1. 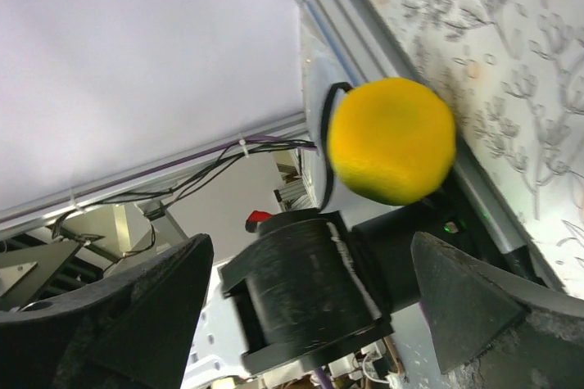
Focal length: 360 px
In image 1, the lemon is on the right.
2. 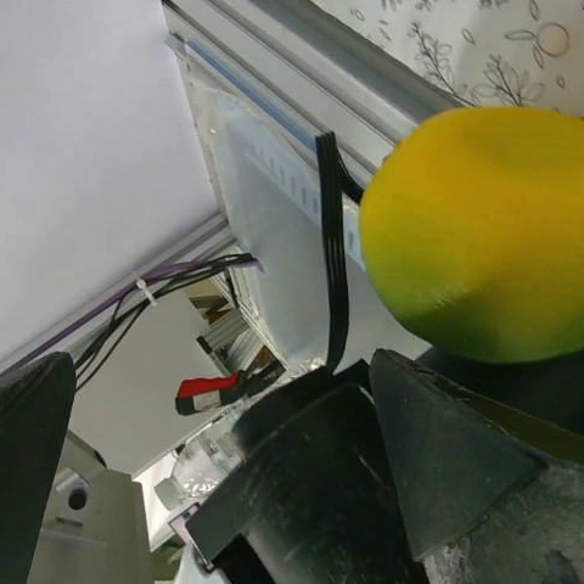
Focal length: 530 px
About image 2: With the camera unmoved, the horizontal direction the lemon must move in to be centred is left.
